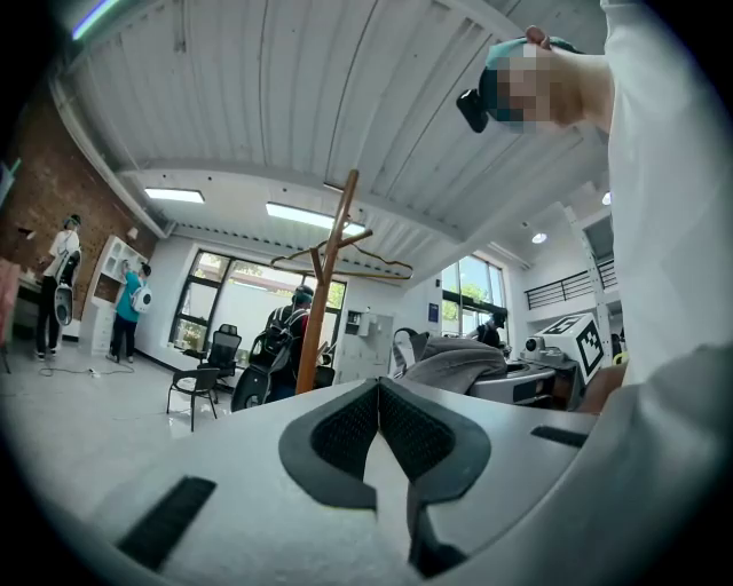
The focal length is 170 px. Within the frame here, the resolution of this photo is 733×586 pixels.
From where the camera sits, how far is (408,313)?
3897 millimetres

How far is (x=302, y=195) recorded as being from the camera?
6.587ft

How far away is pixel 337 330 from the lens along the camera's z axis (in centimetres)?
353.6

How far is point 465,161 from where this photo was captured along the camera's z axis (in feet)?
4.329

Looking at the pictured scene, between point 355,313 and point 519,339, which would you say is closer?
point 355,313

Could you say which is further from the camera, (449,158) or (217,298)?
(217,298)

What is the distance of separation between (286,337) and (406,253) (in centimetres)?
249.4

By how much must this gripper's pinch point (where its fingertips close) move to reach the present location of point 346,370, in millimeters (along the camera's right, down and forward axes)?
(-402, 1212, 2566)

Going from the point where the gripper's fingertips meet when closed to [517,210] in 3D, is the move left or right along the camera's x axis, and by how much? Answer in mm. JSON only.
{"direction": "right", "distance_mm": 1585}

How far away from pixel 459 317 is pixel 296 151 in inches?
201.21

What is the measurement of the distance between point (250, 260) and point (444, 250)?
3.886m

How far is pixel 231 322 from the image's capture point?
9.453ft

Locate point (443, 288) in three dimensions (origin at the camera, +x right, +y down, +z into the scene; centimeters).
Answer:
(205.6, -11.7, 464.0)

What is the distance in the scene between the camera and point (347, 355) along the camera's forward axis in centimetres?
275.3

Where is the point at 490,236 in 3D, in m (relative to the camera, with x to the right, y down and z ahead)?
(1.530, -0.726, 1.889)

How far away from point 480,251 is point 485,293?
1486 mm

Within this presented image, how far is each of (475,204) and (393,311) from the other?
263.3 centimetres

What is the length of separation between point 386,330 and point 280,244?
2.734m

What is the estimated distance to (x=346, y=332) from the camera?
286.2 centimetres

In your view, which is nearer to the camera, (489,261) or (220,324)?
(220,324)

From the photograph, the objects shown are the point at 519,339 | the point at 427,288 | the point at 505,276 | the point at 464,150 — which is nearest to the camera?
the point at 464,150

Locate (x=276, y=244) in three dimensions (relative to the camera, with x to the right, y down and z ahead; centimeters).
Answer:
(-193.4, -100.8, 323.9)

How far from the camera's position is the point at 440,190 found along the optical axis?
1.720 meters

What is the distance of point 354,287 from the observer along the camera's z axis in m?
3.689

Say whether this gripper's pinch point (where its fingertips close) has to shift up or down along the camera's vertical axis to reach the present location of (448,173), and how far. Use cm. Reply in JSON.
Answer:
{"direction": "up", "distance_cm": 129.7}

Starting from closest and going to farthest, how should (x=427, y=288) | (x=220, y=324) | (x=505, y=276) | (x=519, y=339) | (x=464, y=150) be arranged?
(x=464, y=150) → (x=220, y=324) → (x=427, y=288) → (x=519, y=339) → (x=505, y=276)

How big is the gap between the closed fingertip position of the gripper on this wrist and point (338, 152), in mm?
1997
